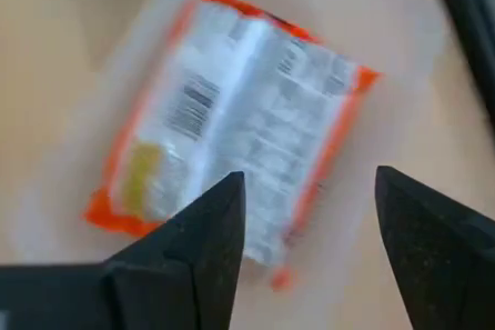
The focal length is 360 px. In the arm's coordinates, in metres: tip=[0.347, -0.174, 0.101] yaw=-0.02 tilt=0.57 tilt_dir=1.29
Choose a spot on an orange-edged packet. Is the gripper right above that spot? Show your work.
Orange-edged packet: at (234, 147)
Going straight down, the gripper lands at: (272, 196)
Error right in the image ≈ -0.018 m
Error up in the image ≈ 0.024 m
Image right, in the arm's axes = (cos(yaw), sin(yaw)) = (cos(-0.02), sin(-0.02)) = (1.000, -0.020)
Image up, in the arm's axes = (-sin(yaw), cos(yaw)) = (0.020, 1.000)
Move = error right × image right + error up × image up = -0.018 × (1.000, -0.020) + 0.024 × (0.020, 1.000) = (-0.018, 0.024) m
Goal = tip + move = (0.347, -0.174) + (-0.018, 0.024) = (0.329, -0.150) m
Length of the move = √((-0.018)² + 0.024²) = 0.030 m
Lined up (within 0.02 m)? 0.030 ≥ 0.02, so no
